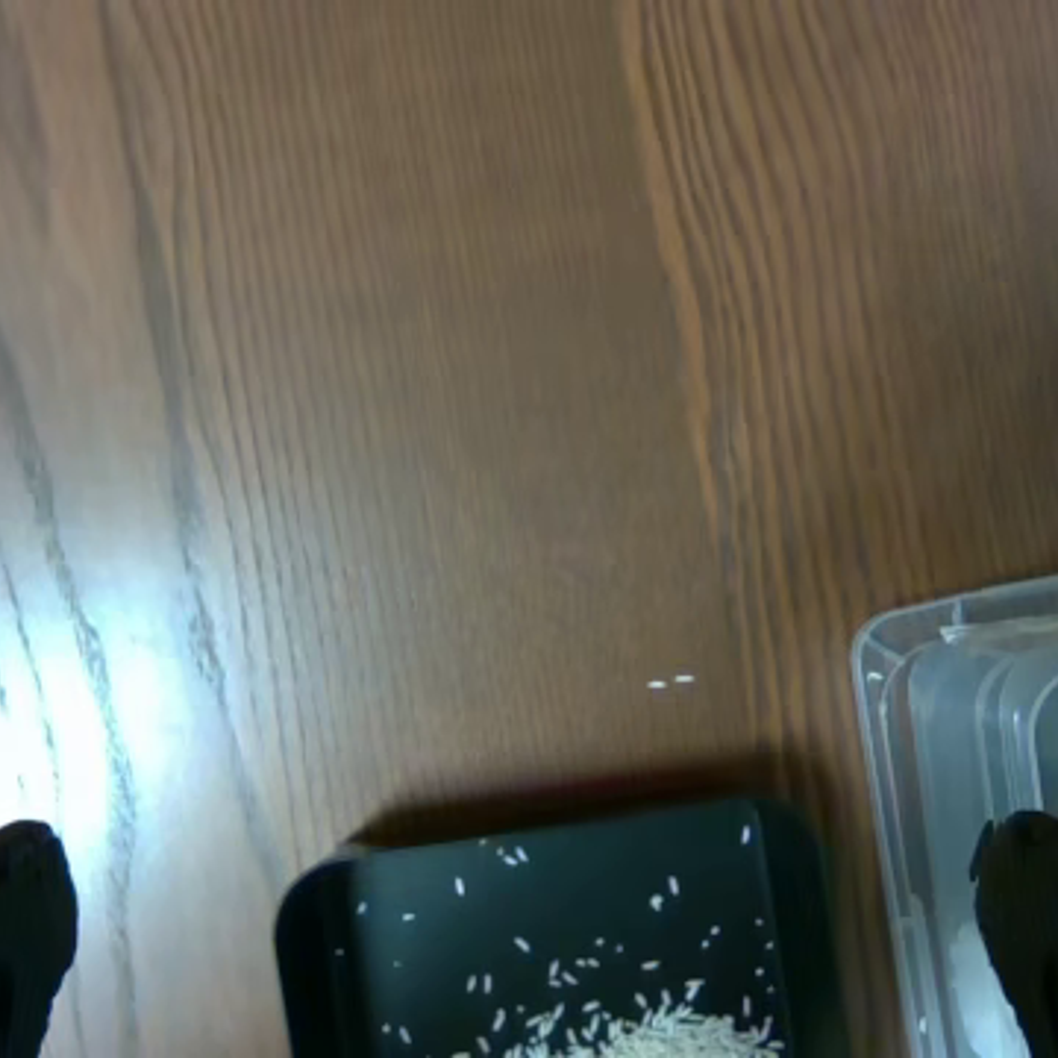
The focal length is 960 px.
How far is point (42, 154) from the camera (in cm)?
35.7
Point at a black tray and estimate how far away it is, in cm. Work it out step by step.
Location: (565, 883)
Endpoints: (277, 928), (827, 928)
Size in the image = 827 - 277 = 550 px
Real size ≈ 20.8 cm
Distance from the camera = focal length × real size / size in the image = 960 × 20.8 / 550 = 36.3 cm
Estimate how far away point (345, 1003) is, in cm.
35.7
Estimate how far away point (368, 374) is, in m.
0.36
